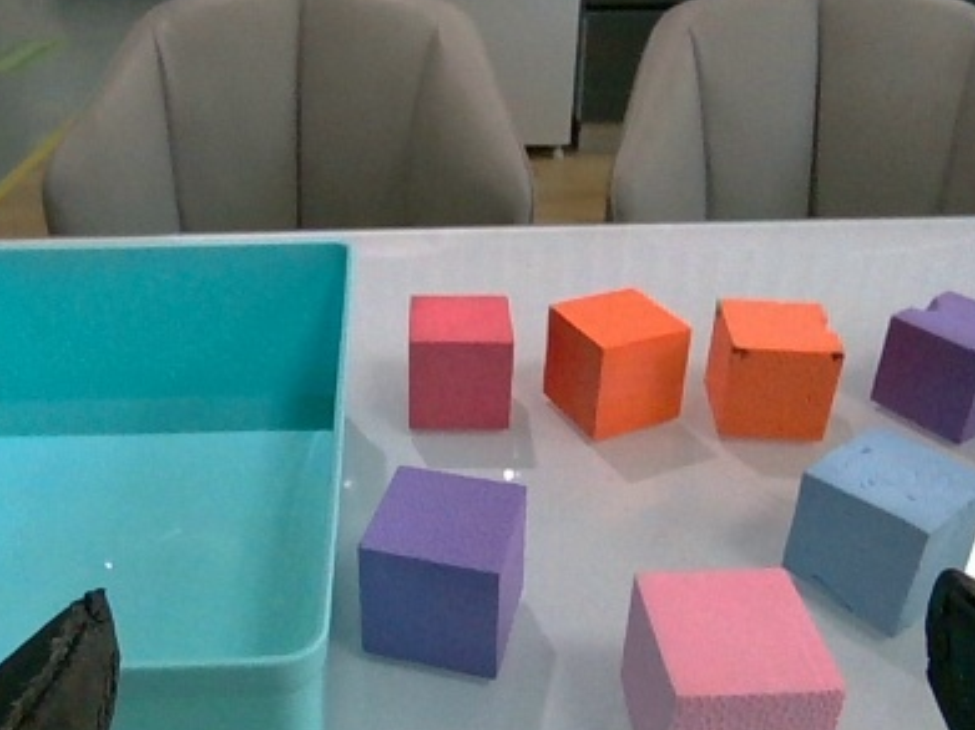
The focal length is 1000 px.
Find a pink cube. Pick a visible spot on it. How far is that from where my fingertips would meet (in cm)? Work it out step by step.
Where the fingertips would meet: at (490, 583), depth: about 10.2 cm
Pink cube: at (462, 335), depth: about 55.3 cm
Ahead = object depth - fingertip depth = 55.3 - 10.2 = 45.1 cm
Right of the fingertips: about 2.4 cm
Down from the fingertips: about -4.3 cm
Straight-line distance = sqrt(ahead^2 + right^2 + down^2) = sqrt(45.1^2 + 2.4^2 + (-4.3)^2) = 45.4 cm
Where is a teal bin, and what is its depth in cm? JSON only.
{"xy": [51, 422], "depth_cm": 58.9}
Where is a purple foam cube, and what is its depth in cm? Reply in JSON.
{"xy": [956, 357], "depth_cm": 54.5}
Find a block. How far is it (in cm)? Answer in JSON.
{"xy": [729, 668], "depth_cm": 33.8}
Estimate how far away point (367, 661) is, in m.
0.427
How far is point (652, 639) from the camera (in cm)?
35.7
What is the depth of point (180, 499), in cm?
52.8
